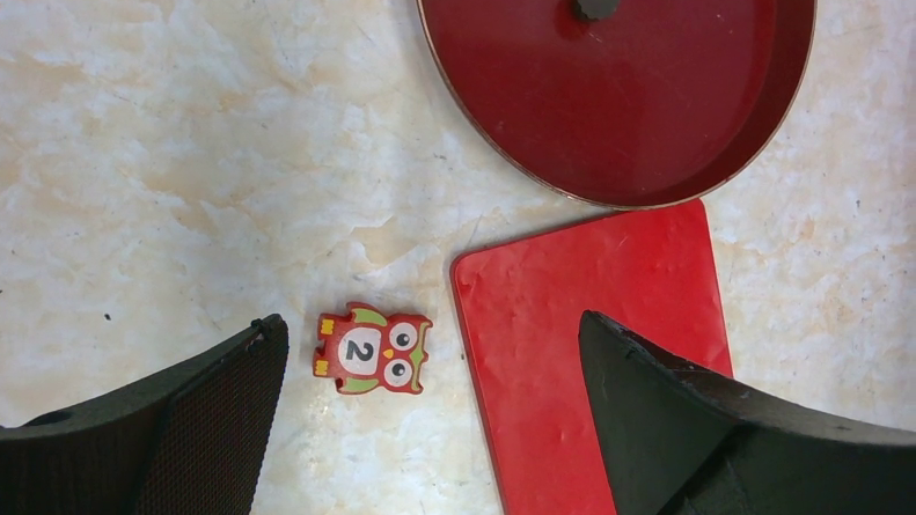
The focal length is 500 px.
Q: is the red tray at pixel (624, 265) on the left or right of the robot's hand in this shot?
A: Right
Q: Is the straight-line distance from the robot's fingertips to the round red plate at pixel (631, 103) more than 600 millimeters? Return a boolean.
A: False
Q: For the round red plate at pixel (631, 103) to reach the red tray at pixel (624, 265), which vertical direction in the image does it need to move?
A: Down
